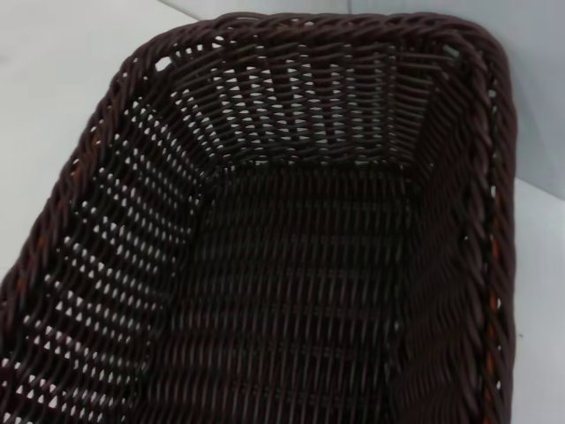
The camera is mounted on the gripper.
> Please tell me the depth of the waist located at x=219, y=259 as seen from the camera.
Not in the image.
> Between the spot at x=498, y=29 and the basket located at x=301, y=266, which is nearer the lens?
The spot at x=498, y=29.
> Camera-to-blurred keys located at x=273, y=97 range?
Blurred keys not found.
